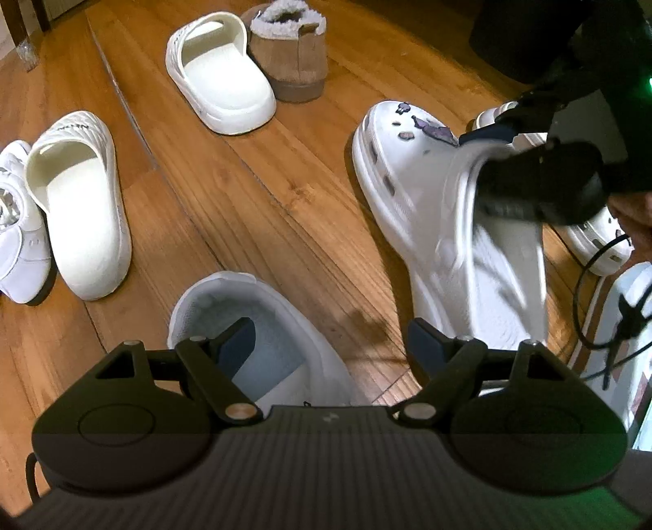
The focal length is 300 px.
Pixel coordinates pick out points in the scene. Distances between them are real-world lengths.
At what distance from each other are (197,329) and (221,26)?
1.206ft

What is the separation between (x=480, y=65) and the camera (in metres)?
0.432

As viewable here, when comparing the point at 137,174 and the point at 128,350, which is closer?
the point at 128,350

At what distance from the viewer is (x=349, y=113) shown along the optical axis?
32.9 cm

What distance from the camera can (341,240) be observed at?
0.878 ft

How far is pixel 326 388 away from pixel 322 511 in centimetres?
11.5

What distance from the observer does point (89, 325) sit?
0.676 ft

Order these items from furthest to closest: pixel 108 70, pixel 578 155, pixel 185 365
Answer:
1. pixel 108 70
2. pixel 578 155
3. pixel 185 365

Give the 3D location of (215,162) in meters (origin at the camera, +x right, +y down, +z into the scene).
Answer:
(-0.117, -0.092, 0.283)

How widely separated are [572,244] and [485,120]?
18.8 centimetres

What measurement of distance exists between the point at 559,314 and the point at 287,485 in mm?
349

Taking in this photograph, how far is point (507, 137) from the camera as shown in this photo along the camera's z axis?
0.606 ft

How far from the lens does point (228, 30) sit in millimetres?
304

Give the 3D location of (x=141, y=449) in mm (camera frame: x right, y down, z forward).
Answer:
(-39, 40, 43)

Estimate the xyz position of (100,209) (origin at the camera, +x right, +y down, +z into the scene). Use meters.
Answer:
(-0.214, -0.041, 0.220)

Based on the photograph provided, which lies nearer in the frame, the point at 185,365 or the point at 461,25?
the point at 185,365

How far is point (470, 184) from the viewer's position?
0.525ft

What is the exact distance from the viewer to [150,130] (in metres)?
0.291

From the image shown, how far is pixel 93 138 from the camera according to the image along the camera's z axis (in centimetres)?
22.1

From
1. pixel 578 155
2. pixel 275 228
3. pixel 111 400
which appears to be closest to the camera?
pixel 111 400

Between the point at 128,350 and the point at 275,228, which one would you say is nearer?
the point at 128,350

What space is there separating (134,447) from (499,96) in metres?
0.570

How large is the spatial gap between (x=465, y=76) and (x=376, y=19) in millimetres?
211
